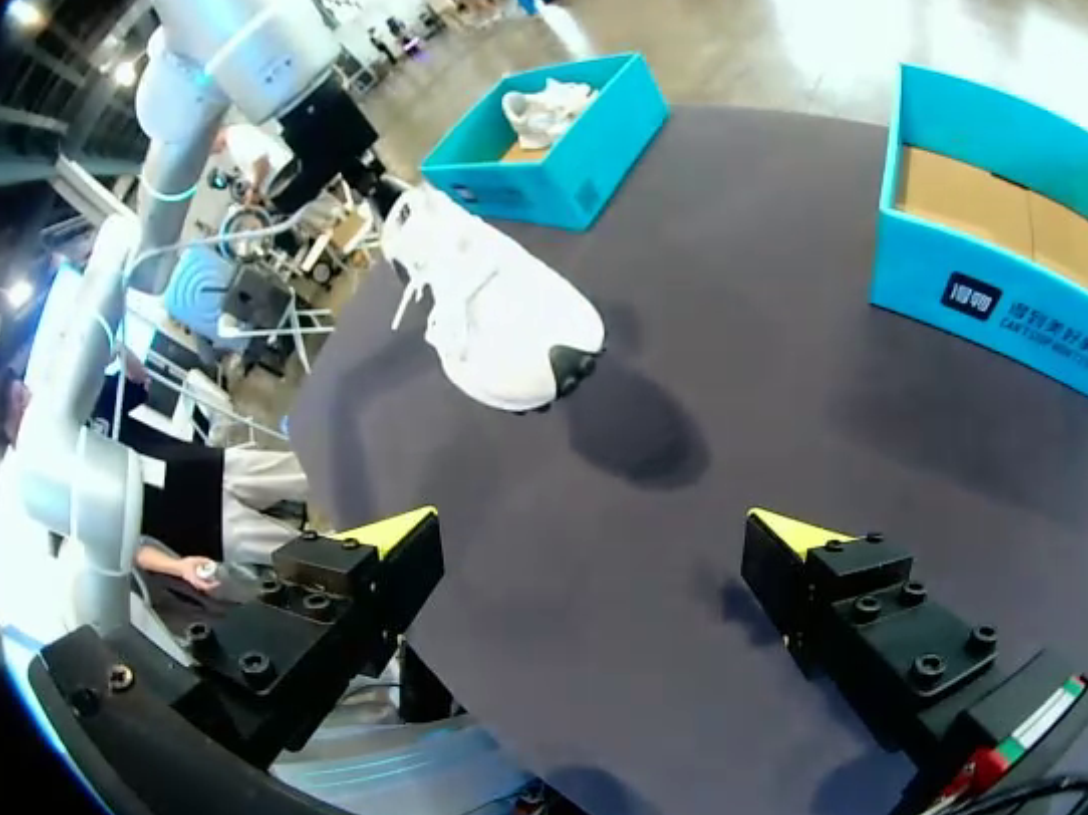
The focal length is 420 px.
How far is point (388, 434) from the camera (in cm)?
63.4
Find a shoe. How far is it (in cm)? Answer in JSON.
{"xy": [514, 336], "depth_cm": 24.4}
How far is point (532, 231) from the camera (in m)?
0.676
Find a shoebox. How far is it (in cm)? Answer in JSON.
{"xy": [559, 185], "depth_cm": 54.3}
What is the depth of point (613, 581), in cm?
38.7
